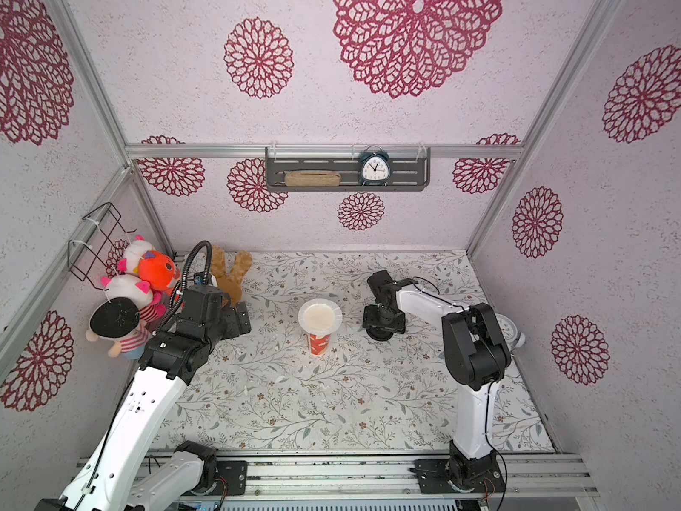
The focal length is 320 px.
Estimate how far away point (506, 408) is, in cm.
86.5
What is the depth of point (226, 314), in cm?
65.6
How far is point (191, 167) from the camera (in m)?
1.00
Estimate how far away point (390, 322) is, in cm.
88.7
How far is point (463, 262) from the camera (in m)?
1.22
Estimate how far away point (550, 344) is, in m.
0.88
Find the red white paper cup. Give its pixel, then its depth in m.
(319, 345), 0.899 m
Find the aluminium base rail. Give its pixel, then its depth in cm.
(525, 475), 77.2 cm
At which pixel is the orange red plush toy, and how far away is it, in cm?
(161, 272), 94.7 cm
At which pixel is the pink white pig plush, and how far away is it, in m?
(147, 301), 0.889 m
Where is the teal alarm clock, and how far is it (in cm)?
(374, 168), 91.4 cm
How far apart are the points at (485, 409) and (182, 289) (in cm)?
59.2
